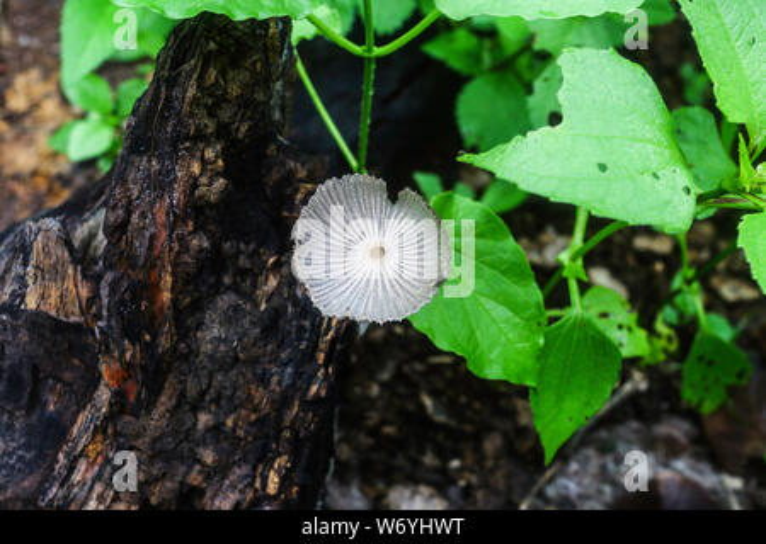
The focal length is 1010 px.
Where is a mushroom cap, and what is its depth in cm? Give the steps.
Location: (368, 250)
Edge pixels: (297, 221), (445, 279)
Apparent span = sqrt((445 - 297)**2 + (279 - 221)**2) = 159 px
True span ~ 3.0 cm
Depth = focal length * true span / apparent span = 1010 * 3.0 / 159 = 19.1 cm
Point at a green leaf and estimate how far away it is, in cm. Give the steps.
Location: (603, 147)
Edge pixels: (463, 155), (693, 191)
Apparent span = sqrt((693 - 463)**2 + (191 - 155)**2) = 233 px
True span ~ 3.8 cm
Depth = focal length * true span / apparent span = 1010 * 3.8 / 233 = 16.5 cm
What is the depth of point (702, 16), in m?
0.17
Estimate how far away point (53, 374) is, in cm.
19.8
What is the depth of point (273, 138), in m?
0.20
